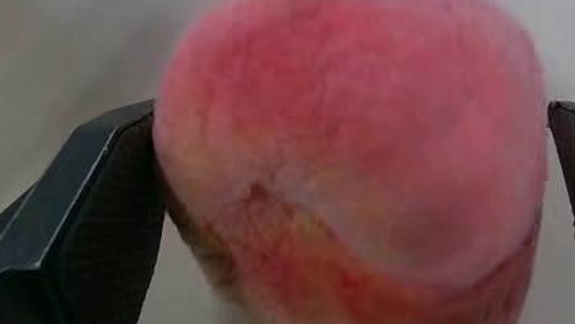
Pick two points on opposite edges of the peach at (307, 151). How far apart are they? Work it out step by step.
Actual span ~ 5.6 cm
Edge pixels: (154, 129), (545, 186)
Apparent span = sqrt((545 - 154)**2 + (186 - 129)**2) = 395 px
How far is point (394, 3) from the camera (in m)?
0.072
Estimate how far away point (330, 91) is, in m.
0.064
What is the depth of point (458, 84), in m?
0.067
